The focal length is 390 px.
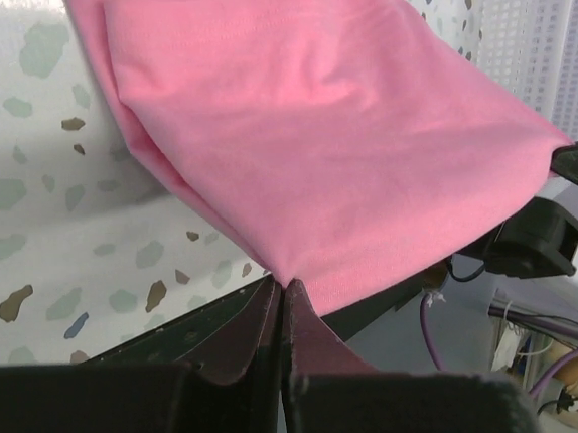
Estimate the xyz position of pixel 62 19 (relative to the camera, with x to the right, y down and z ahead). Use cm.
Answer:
(-10.4, -9.1, 18.4)

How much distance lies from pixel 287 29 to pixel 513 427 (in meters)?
0.265

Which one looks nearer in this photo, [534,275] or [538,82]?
[534,275]

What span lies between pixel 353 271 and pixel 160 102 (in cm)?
13.3

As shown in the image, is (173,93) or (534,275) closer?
(173,93)

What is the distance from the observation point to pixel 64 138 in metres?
0.195

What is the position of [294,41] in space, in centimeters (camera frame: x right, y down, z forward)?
(0.4, -11.5, 25.8)

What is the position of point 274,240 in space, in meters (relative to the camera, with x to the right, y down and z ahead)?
(-0.005, 0.009, 0.146)

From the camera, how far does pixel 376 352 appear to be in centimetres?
46.0

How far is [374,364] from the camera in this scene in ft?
1.511

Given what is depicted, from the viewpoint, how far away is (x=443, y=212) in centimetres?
19.6

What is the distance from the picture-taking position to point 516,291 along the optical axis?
740 mm

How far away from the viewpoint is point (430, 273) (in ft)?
1.713

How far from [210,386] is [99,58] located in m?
0.197

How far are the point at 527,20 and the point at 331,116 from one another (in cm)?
40.3

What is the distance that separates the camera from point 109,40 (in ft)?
0.628

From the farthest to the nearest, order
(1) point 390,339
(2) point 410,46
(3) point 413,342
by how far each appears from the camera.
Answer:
(3) point 413,342 > (1) point 390,339 > (2) point 410,46

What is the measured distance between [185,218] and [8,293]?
98 millimetres

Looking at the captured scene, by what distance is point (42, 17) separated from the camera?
179 millimetres

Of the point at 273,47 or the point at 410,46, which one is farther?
the point at 410,46

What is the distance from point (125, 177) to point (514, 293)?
2.506ft

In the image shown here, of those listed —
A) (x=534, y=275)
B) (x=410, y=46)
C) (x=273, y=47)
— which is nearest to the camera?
(x=273, y=47)

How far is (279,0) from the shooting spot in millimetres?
248
